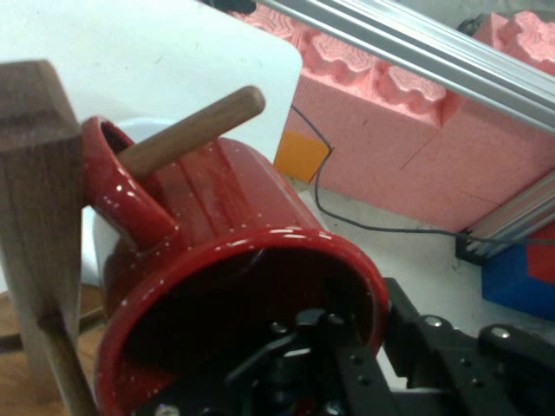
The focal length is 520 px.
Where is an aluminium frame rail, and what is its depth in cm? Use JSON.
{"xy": [416, 38], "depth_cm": 78.2}
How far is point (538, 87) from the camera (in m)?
0.835
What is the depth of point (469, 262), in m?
1.272
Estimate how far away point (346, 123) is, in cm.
102.7
